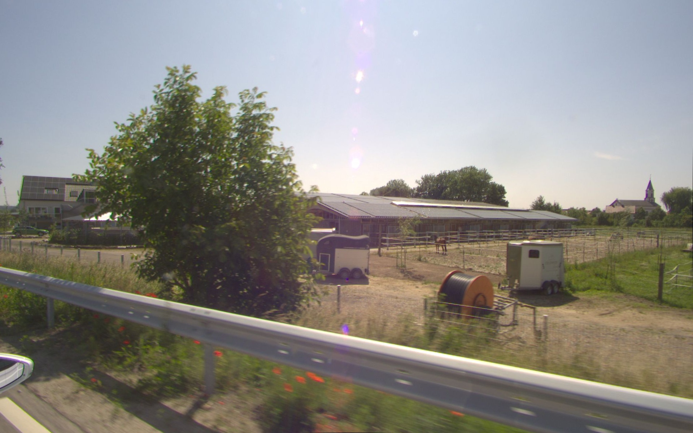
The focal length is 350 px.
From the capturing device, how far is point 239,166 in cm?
762

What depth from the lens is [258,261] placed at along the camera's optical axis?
671cm

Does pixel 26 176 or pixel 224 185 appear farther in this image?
pixel 26 176

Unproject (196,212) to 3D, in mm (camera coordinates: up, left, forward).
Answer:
(199, 2872, 6753)

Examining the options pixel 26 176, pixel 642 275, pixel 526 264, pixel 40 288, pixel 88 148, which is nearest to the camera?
pixel 40 288

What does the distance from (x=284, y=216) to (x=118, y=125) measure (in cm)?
420

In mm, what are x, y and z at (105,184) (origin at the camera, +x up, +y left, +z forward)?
(724, 4727, 6941)

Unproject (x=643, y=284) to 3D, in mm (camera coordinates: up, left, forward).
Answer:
(-3841, -19387, 23214)

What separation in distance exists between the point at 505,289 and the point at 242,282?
49.8ft

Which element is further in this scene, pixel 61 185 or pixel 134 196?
pixel 61 185

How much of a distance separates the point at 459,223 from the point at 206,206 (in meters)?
53.5

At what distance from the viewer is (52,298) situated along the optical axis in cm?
545

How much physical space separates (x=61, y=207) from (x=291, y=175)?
264 ft

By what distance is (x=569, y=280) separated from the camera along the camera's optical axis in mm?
20255

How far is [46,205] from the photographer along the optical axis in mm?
66679

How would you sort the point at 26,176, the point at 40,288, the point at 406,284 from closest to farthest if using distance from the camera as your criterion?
the point at 40,288 → the point at 406,284 → the point at 26,176

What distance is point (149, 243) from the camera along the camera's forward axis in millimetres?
7757

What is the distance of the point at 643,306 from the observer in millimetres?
17049

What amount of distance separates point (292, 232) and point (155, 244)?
11.1ft

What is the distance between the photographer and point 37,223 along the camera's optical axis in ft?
217

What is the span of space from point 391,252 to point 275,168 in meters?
30.3

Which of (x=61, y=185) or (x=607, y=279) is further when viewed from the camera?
(x=61, y=185)

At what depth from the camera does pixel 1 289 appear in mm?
7423
